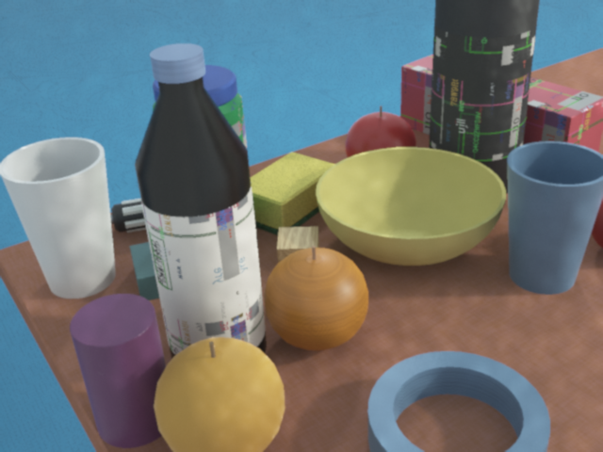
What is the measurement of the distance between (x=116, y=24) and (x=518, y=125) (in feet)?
10.46

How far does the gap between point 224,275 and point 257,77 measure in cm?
244.3

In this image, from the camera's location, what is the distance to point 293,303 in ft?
1.60

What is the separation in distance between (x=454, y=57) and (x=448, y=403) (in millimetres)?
307

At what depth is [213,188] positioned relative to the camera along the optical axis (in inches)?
16.91

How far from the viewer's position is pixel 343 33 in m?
3.24

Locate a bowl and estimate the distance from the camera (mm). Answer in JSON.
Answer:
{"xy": [410, 203], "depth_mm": 677}

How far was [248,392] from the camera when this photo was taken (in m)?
0.41

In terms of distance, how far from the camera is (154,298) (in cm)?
58.6

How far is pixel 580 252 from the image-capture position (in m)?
0.55

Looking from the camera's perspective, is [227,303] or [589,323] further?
[589,323]

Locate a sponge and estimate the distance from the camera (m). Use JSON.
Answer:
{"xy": [286, 192], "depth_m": 0.651}

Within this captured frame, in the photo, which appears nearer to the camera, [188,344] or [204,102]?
[204,102]

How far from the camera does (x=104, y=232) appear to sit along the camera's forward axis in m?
0.58

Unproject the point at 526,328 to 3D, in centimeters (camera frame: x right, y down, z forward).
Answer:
(16.3, 7.4, 53.4)

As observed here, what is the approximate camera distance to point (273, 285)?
0.50 meters

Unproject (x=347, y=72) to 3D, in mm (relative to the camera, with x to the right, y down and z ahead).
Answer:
(175, -586, 2821)

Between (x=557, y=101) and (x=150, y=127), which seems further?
(x=557, y=101)

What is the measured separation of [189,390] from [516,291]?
11.22 inches
